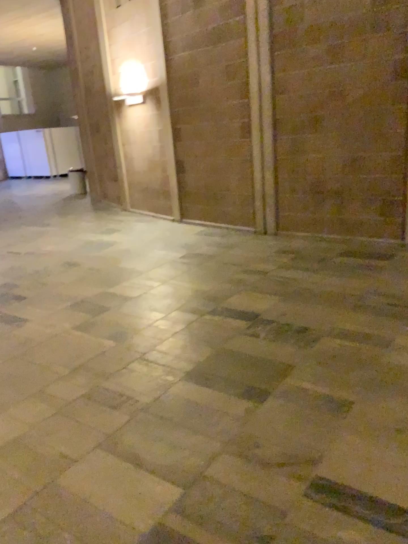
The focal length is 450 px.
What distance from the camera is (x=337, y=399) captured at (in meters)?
2.55

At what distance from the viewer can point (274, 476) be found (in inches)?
80.5

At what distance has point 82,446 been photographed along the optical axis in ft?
7.74

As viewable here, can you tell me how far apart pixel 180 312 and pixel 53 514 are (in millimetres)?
2135

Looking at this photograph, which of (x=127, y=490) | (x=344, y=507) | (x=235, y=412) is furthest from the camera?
(x=235, y=412)

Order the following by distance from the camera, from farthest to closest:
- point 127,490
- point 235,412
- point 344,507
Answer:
point 235,412, point 127,490, point 344,507

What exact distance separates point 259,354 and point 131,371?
0.87 m

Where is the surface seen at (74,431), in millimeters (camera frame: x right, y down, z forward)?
(-706, 907, 2484)

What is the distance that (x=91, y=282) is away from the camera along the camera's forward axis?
4.88 metres

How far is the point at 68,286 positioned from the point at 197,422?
280 cm

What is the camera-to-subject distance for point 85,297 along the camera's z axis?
4469mm

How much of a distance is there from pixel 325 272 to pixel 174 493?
3053 millimetres

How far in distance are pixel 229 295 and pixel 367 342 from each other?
4.66 ft

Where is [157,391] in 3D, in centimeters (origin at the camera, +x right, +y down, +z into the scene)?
(-28, 77, 281)

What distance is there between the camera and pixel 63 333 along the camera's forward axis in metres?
3.71

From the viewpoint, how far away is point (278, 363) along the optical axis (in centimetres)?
299

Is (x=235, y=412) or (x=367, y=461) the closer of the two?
(x=367, y=461)

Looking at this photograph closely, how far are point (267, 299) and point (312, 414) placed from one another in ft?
5.49

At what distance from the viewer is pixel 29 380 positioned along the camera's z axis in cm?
306

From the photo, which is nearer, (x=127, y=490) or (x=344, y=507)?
(x=344, y=507)

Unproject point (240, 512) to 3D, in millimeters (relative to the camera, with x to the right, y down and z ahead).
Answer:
(154, 1022, 1880)

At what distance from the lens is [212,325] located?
3.63 m
